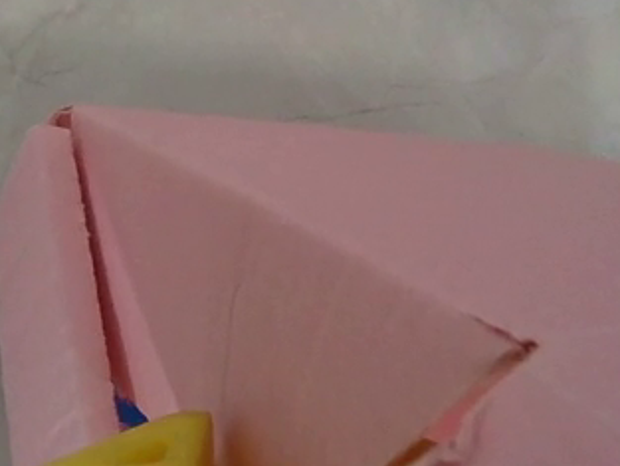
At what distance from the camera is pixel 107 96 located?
0.601 ft

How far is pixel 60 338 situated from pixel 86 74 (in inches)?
3.23

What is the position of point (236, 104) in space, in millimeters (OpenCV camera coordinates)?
(-20, -35, 206)

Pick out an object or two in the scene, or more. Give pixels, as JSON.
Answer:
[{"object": "paper box", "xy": [468, 282]}]

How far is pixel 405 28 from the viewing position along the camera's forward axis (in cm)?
25.7

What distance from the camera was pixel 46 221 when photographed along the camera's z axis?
0.422 ft

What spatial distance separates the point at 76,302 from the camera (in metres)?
0.123

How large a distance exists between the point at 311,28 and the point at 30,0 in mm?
86

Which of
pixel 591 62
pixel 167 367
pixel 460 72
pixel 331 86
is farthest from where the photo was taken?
pixel 591 62

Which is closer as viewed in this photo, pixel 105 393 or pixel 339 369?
pixel 339 369

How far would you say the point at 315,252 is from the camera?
8.6 cm

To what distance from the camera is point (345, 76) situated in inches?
9.19

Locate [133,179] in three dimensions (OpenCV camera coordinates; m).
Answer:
(-0.027, -0.008, 0.118)

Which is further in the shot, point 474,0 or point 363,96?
point 474,0

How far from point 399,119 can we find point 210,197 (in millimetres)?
149

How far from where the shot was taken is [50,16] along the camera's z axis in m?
0.180

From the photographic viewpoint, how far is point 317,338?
85 mm
